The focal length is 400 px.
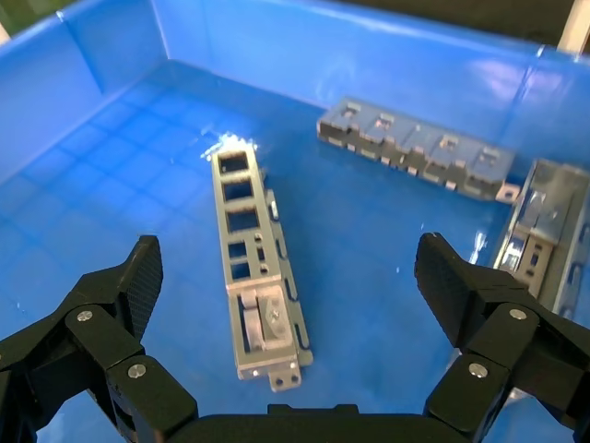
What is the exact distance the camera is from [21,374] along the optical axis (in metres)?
0.09

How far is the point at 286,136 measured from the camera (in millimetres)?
288

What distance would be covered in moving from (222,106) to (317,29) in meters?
0.09

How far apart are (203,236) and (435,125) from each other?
0.17 meters

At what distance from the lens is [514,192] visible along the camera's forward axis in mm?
242

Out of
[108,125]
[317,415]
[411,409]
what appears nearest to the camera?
[317,415]

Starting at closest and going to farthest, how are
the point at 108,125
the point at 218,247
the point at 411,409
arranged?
the point at 411,409
the point at 218,247
the point at 108,125

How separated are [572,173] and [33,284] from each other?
0.31 m

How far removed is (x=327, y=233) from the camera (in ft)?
0.78

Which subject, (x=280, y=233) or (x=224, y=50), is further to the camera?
(x=224, y=50)

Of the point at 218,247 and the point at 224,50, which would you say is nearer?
the point at 218,247

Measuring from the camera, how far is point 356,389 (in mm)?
185

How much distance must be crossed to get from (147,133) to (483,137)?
0.23m

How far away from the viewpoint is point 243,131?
291 millimetres

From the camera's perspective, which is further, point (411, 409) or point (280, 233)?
point (280, 233)

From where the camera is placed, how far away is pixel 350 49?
0.871 feet

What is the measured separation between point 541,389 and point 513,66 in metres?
0.18

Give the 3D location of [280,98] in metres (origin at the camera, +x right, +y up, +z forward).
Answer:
(-0.012, 0.096, 0.315)

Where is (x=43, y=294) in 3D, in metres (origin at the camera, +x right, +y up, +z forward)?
(-0.139, -0.041, 0.210)

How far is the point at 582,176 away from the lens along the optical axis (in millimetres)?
234

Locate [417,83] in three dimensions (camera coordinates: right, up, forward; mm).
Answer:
(76, 87, 260)

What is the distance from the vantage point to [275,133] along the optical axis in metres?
0.29
